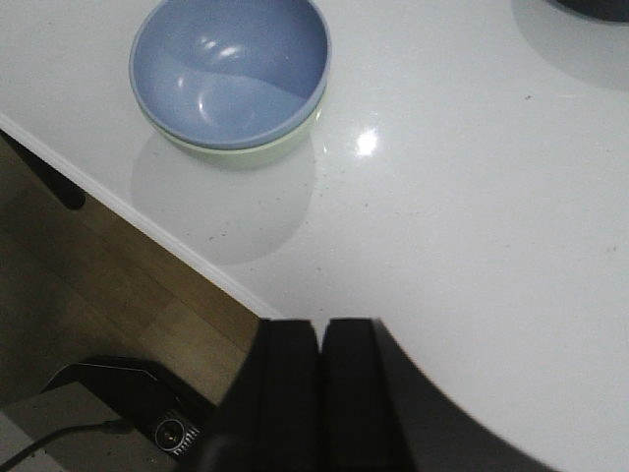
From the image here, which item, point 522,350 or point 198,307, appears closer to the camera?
point 522,350

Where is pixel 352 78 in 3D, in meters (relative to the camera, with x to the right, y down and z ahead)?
(0.034, -0.123, 0.408)

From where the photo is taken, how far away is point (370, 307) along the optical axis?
1.089 ft

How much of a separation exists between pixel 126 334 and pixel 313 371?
1185mm

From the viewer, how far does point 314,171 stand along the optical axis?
373 millimetres

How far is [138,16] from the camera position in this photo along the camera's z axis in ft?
1.430

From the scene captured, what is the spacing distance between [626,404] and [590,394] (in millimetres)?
23

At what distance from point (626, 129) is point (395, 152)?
0.186 metres

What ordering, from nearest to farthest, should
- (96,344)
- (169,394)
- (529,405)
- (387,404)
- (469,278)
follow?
(387,404), (529,405), (469,278), (169,394), (96,344)

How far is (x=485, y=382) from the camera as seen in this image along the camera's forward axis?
0.313 meters

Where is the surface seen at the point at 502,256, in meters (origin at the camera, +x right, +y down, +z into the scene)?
(0.136, 0.022, 0.347)

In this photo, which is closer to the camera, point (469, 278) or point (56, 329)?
point (469, 278)

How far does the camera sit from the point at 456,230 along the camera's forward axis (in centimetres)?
35.4

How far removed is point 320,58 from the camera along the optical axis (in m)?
0.335

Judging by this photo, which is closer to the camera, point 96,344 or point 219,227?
point 219,227

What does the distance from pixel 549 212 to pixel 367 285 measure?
0.485 ft

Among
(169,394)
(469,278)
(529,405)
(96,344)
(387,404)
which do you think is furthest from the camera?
(96,344)

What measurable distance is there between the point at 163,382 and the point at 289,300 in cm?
84.5

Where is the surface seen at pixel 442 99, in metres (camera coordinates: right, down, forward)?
(0.108, -0.103, 0.400)

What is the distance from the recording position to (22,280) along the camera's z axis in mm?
1222

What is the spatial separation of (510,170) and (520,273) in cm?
8.3

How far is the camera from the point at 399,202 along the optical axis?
36.3cm

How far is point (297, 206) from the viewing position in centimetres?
36.1
